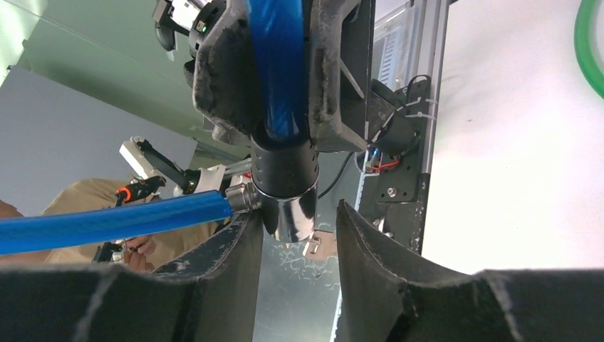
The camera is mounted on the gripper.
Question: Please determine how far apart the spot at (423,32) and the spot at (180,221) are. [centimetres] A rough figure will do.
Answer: Straight line: 56 centimetres.

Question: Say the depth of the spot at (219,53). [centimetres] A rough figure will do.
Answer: Around 6 centimetres.

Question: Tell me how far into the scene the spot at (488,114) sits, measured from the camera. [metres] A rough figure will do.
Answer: I'd estimate 0.39 metres.

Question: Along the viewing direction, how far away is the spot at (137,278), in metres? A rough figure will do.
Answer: That's 0.04 metres.

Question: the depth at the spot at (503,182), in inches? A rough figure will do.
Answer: It's roughly 14 inches from the lens.

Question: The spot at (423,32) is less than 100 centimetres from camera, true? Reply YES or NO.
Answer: YES.

